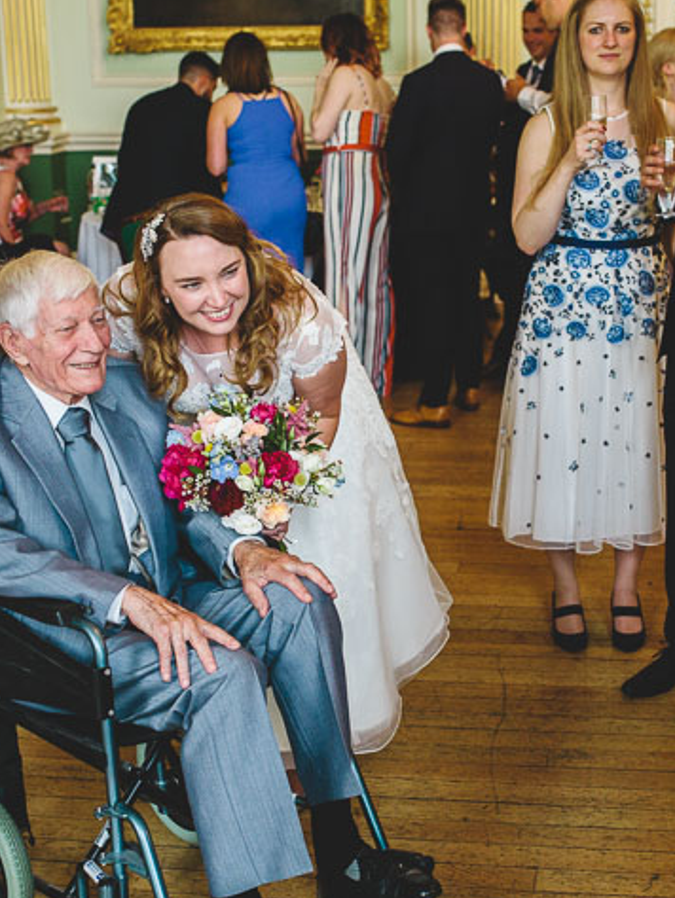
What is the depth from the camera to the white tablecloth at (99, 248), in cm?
732.4
